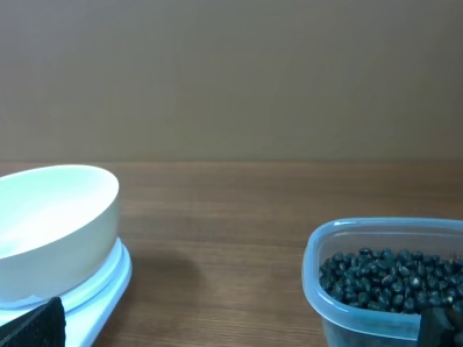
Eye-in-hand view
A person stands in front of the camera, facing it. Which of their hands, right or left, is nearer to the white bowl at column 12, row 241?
right

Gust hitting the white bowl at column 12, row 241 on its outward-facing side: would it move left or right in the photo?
right

